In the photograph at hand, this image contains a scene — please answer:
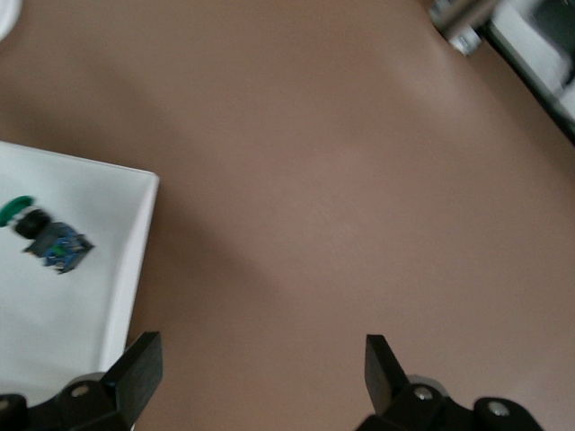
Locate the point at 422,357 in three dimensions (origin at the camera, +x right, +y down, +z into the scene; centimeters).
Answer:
(18.1, 19.2, 47.0)

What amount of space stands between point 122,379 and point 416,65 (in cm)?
47.8

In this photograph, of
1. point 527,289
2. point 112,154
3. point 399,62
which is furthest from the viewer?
point 527,289

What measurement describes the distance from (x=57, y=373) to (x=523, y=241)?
2.024 ft

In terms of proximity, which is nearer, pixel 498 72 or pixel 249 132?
pixel 249 132

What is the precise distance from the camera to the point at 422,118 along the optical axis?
0.457 metres

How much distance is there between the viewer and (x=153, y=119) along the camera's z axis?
424 mm

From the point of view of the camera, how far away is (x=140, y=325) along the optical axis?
432 millimetres

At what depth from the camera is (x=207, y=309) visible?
1.440ft

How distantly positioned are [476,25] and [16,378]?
70.2 cm

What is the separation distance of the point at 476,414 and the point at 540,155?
499 millimetres

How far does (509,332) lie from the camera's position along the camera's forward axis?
48.1 cm

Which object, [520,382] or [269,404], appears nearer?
[269,404]

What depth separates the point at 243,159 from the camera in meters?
0.437

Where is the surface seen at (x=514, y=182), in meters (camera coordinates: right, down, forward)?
(0.308, -0.047, 0.473)

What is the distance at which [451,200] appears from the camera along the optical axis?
1.527 ft

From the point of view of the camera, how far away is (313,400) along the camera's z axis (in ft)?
1.501
